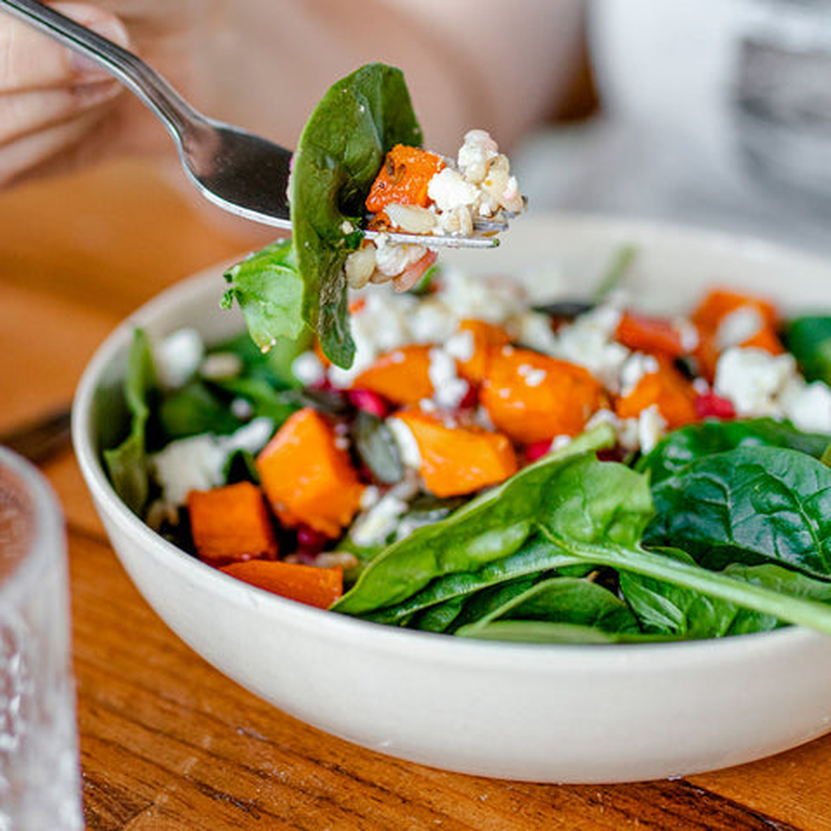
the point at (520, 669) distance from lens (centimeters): 26.1
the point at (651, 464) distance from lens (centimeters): 33.5
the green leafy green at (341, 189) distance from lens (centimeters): 31.2
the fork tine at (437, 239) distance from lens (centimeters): 30.9
